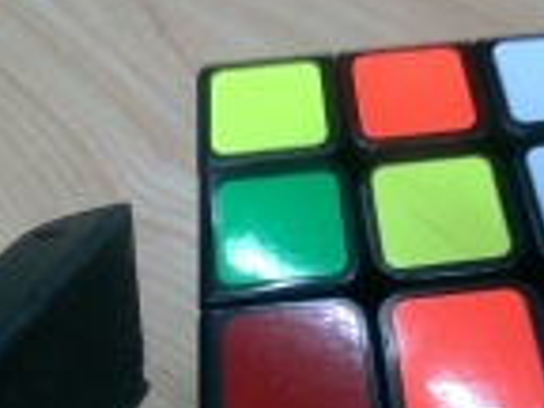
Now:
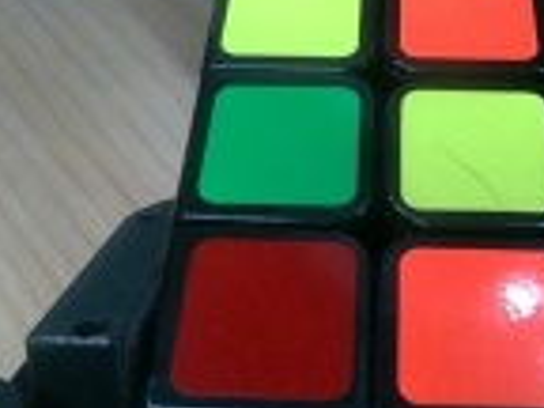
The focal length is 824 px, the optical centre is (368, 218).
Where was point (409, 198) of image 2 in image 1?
moved
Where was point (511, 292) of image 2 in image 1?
moved
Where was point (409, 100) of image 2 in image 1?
moved
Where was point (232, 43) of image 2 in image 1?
moved
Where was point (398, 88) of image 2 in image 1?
moved
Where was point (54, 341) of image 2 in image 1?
on the gripper
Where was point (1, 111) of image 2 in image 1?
out of view
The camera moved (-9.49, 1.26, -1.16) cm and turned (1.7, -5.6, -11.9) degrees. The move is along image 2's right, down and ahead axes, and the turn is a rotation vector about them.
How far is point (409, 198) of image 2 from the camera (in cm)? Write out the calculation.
Match in image 1: it moved, so can't triangulate
Depth by eye ≈ 7.5 cm
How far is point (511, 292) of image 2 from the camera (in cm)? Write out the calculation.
Match in image 1: it moved, so can't triangulate
Depth by eye ≈ 7.0 cm
